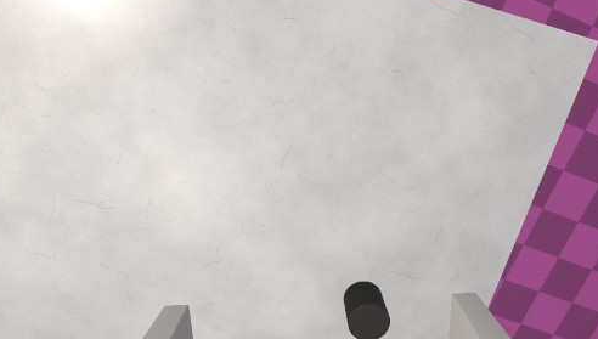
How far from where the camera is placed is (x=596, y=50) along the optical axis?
0.244 meters

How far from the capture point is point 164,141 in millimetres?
254

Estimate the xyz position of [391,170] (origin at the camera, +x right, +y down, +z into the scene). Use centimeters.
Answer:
(5.3, 0.1, 25.7)

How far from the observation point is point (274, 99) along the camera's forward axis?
0.248 metres

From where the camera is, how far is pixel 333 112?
25.0 centimetres

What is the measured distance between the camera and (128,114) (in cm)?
25.1

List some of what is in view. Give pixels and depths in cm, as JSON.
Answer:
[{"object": "cylinder", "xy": [366, 311], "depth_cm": 24.6}]

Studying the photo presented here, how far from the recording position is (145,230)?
0.872ft

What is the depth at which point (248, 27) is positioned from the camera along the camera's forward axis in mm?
240

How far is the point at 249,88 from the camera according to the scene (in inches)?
9.73

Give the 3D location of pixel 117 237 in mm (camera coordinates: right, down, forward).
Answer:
(-104, 39, 267)
